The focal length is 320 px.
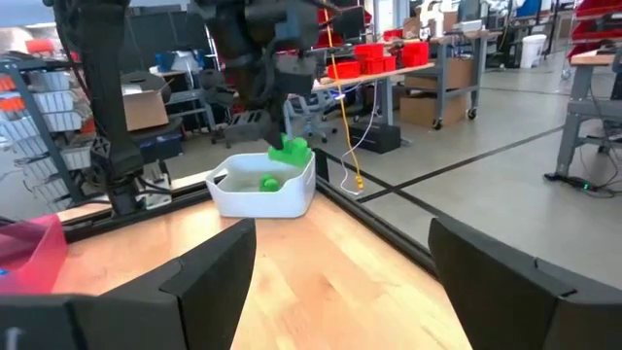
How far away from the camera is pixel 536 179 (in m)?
2.264

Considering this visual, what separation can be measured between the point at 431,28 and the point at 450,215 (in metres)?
2.119

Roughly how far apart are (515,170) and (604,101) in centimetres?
67.6

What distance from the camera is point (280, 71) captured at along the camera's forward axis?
413 millimetres

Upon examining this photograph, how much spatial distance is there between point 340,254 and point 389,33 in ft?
12.166

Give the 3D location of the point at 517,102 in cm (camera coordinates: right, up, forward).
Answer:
(273.2, 98.0, 415.3)

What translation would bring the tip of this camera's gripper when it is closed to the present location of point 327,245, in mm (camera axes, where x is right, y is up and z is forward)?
(12, -88, 372)

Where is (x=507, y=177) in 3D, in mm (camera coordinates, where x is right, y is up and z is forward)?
(1460, -10, 2334)

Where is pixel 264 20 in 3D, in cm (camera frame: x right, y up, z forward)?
(-5.3, 17.1, 34.5)

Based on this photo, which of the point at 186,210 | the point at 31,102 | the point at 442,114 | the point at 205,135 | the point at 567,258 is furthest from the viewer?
the point at 205,135

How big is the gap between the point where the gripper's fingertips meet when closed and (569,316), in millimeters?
65

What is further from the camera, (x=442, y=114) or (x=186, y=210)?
(x=442, y=114)

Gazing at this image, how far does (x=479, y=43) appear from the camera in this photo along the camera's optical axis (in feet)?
11.190

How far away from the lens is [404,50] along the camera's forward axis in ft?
9.485

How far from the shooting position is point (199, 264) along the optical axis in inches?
2.77

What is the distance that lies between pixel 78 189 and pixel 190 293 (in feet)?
9.448

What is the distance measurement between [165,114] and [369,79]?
1.651 metres

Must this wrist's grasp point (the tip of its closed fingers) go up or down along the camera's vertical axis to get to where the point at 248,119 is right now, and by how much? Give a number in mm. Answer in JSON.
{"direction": "up", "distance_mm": 91}

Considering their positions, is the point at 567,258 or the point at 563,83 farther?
the point at 563,83

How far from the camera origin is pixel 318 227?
1.726ft

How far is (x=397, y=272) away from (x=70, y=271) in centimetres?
50.9

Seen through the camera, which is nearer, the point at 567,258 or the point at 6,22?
the point at 567,258

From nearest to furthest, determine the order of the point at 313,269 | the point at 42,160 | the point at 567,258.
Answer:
the point at 313,269 → the point at 567,258 → the point at 42,160

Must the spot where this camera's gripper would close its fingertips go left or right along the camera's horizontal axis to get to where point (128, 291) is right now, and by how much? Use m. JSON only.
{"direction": "left", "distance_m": 0.045}

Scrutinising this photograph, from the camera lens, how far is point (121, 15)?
1.590 ft

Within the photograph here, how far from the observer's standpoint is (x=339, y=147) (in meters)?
3.379

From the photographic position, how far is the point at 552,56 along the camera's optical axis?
18.597ft
